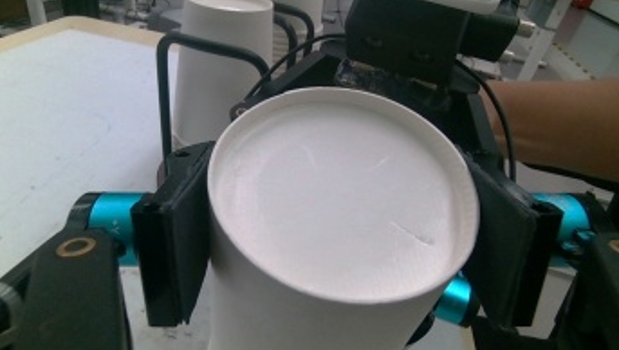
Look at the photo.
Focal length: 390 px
Seen from the camera, the spot at x=217, y=62 lies at a depth of 217 millimeters.
Between the cup seen at x=343, y=193 and the spot at x=419, y=53, the one more in the foreground is the cup seen at x=343, y=193.
The distance from the camera to the spot at x=498, y=249 is 81 millimeters.
The camera is separated from the spot at x=379, y=305 by 69 millimeters.
The spot at x=235, y=177 lies at roughly 84 millimeters from the camera.
The straight-line distance between the spot at x=379, y=305 and the cup seen at x=343, y=193 is 25 millimeters.
